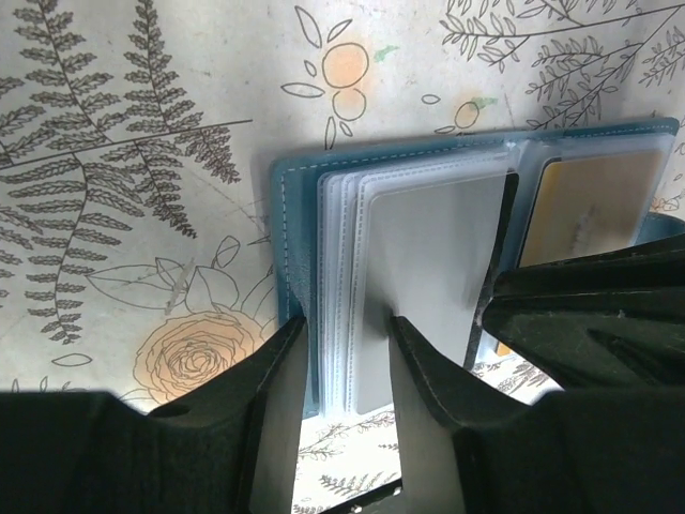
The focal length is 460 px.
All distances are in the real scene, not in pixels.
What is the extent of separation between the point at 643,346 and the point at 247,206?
4.63 inches

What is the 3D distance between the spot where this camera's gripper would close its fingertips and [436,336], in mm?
37

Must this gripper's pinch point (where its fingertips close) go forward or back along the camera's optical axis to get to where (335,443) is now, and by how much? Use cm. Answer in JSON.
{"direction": "forward", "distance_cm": 4.6}

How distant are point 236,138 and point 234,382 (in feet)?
0.201

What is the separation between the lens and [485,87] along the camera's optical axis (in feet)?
0.449

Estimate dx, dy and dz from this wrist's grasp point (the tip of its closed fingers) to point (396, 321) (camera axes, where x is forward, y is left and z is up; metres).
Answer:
(-0.014, -0.014, 0.001)

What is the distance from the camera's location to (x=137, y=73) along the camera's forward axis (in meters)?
0.102

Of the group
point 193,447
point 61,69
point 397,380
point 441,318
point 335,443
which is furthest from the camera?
point 335,443

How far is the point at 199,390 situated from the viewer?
86mm

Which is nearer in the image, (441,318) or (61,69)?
(61,69)

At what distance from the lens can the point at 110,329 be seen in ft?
0.427

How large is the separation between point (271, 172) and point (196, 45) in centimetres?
3.5

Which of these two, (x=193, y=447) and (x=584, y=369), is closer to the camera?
(x=193, y=447)

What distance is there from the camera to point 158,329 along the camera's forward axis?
13.6 cm

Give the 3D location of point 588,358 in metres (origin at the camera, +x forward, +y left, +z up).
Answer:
(0.138, -0.076, -0.031)

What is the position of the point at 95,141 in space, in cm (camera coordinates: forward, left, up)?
(10.6, 5.6, 2.6)

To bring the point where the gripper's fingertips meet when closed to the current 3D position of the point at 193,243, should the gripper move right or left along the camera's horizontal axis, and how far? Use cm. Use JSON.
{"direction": "left", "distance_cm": 4.3}

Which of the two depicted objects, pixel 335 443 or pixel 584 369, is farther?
pixel 335 443

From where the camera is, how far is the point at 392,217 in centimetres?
13.2

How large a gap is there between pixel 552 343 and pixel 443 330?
3.8 cm

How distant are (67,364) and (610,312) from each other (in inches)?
6.06

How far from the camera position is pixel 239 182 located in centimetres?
12.3

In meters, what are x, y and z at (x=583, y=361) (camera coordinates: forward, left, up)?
(0.140, -0.075, -0.032)

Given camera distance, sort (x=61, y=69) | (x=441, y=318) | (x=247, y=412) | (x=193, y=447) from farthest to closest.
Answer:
(x=441, y=318)
(x=61, y=69)
(x=247, y=412)
(x=193, y=447)

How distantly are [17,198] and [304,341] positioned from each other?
0.078 metres

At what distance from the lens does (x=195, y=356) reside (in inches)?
5.73

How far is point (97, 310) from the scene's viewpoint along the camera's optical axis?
0.126m
